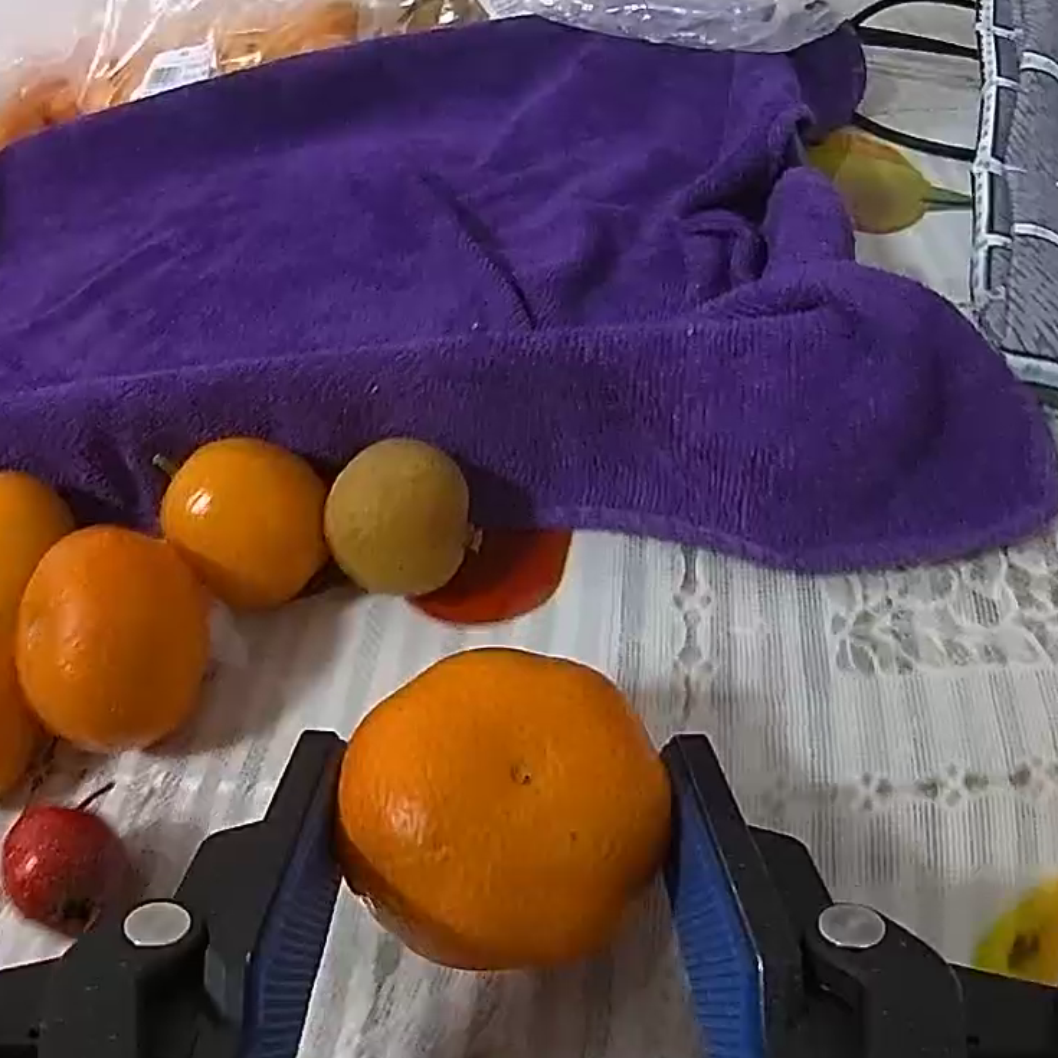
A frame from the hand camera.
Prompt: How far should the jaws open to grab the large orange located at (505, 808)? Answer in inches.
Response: Probably around 1.6 inches.

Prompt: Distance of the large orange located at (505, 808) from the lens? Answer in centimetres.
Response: The depth is 9.6 centimetres.

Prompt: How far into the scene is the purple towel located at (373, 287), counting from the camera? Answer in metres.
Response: Somewhere near 0.234 metres.

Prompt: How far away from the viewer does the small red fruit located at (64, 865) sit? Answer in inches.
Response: 4.8 inches or so.

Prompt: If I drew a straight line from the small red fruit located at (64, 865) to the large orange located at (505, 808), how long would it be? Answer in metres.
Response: Approximately 0.077 metres.

